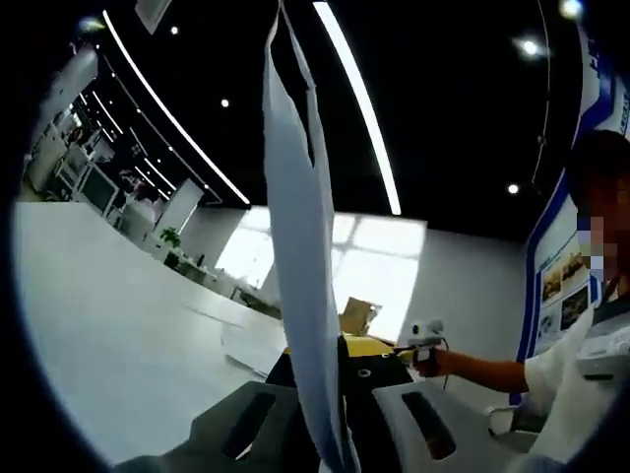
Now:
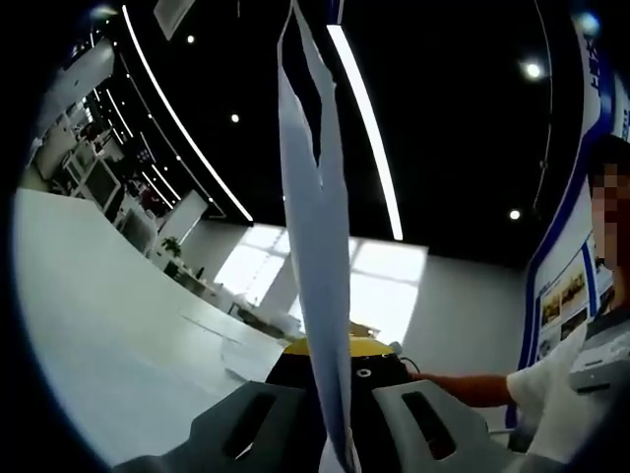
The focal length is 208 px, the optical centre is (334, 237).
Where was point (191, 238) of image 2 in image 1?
[189, 227]
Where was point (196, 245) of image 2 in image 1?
[195, 233]
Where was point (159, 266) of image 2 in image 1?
[159, 258]
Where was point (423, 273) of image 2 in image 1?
[423, 248]
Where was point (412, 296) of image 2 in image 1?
[413, 271]
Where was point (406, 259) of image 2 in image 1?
[404, 234]
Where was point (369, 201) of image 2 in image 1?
[366, 177]
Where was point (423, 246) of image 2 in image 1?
[422, 221]
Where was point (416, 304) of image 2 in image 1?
[417, 279]
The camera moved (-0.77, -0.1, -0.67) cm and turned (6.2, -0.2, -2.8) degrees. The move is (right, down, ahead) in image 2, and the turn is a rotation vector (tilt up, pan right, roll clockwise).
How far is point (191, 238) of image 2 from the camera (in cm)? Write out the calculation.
Same point in image 1: (189, 227)
Lens distortion: too large to triangulate
Estimated depth ~ 582.5 cm
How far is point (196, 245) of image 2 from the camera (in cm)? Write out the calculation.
Same point in image 1: (195, 233)
Lens distortion: too large to triangulate
Estimated depth ~ 538.5 cm
